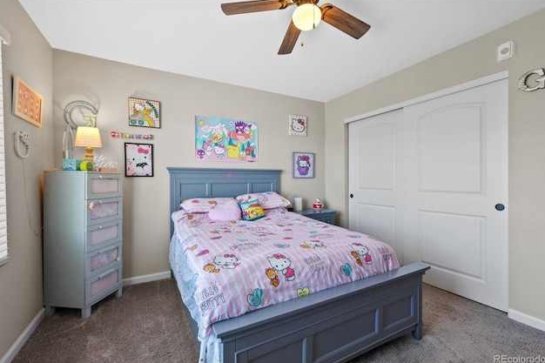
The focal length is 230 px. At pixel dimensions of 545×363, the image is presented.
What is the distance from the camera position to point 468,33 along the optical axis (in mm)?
2130

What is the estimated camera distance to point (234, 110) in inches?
126

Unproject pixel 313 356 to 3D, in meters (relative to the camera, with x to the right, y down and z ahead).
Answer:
(0.23, 0.97, 1.30)

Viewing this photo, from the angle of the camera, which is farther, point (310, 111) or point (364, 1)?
point (310, 111)

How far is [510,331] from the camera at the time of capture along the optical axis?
1.82m

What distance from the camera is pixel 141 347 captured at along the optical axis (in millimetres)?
1629

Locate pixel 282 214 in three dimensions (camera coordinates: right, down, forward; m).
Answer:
(0.12, 0.41, 2.89)

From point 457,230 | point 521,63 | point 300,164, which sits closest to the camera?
point 521,63

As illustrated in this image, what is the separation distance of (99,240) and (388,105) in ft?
11.3

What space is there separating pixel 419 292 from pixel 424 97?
6.64ft

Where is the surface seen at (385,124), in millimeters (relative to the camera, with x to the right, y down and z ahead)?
(1469, -750, 3062)

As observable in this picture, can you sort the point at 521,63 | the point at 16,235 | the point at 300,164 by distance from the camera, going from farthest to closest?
the point at 300,164 > the point at 521,63 > the point at 16,235

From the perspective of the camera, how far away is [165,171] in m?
2.80

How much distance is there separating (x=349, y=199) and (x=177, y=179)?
98.3 inches

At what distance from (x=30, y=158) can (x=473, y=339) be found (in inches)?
143

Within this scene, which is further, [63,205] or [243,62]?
[243,62]

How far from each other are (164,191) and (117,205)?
1.85 feet

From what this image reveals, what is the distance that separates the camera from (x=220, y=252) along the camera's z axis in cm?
151

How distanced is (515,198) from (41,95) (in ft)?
13.6

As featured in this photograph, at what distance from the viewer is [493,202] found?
213 centimetres

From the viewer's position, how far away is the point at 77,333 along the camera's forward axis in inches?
69.5

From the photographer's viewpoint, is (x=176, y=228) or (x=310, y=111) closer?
(x=176, y=228)

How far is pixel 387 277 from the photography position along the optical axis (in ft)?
5.08
